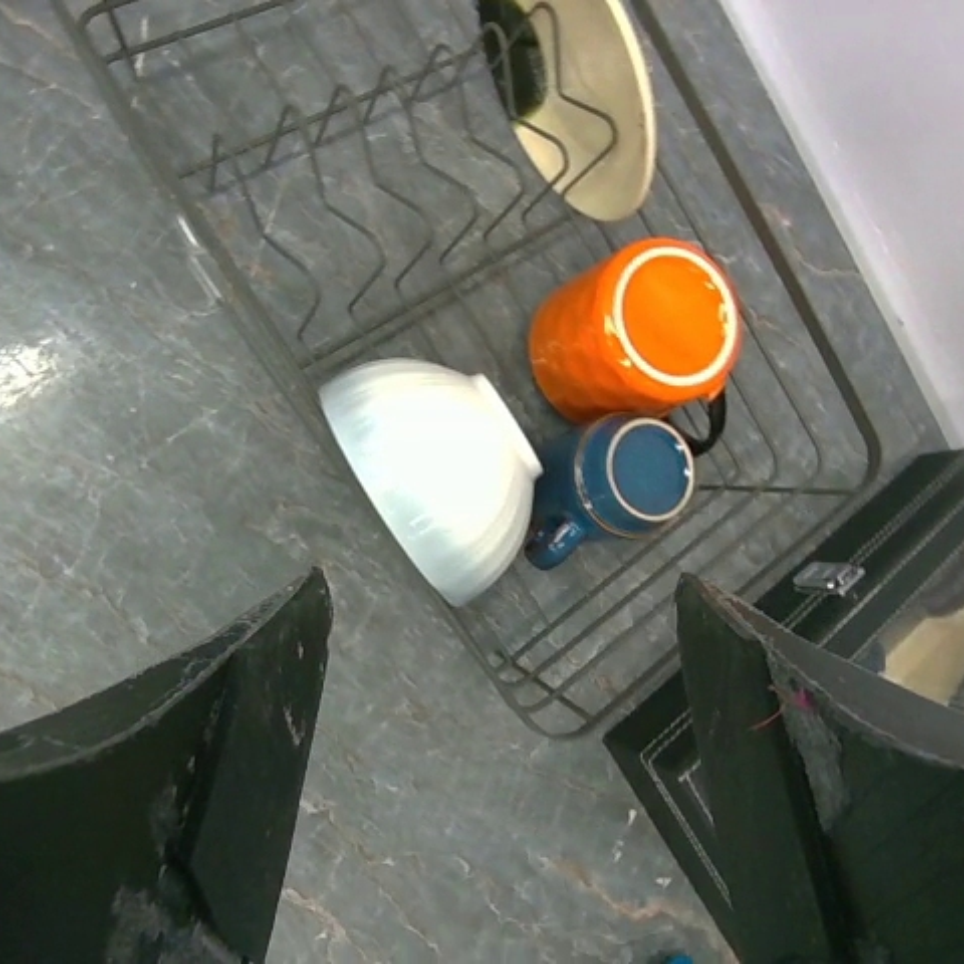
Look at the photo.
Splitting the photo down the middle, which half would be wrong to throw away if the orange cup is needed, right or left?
Right.
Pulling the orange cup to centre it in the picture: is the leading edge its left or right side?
Left.
